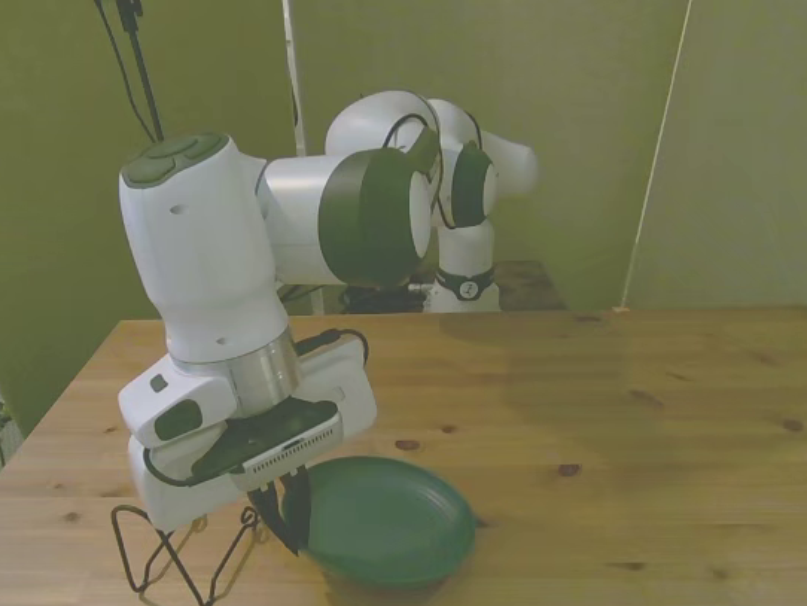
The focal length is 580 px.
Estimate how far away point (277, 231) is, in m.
0.405
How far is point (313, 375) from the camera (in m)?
0.447
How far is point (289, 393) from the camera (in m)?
0.441
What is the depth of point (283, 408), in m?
0.445
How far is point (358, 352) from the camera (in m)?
0.482
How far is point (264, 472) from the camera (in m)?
0.452
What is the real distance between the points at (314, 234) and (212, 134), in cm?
8.9
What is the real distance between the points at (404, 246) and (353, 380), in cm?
12.8
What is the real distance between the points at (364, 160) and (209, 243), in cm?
11.7
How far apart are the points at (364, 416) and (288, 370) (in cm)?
10.3
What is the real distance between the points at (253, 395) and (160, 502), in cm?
10.5
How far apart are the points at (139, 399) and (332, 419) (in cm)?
15.0
